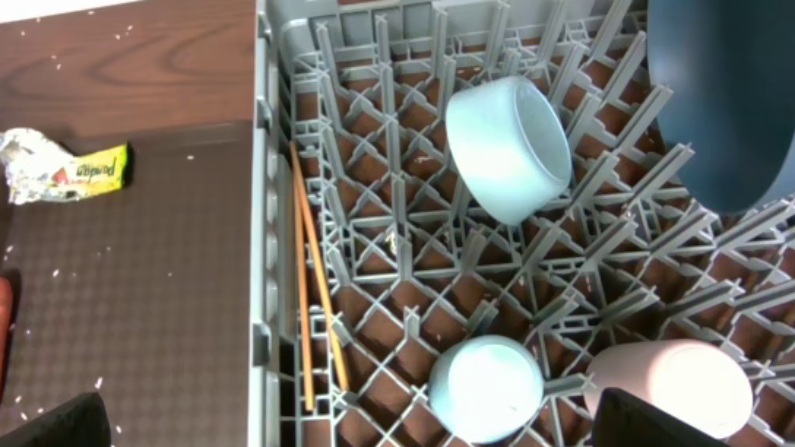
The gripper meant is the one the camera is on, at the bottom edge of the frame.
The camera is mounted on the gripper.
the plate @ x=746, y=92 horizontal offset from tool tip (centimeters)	right: 28.0
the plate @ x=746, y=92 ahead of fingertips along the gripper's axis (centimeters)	28.5
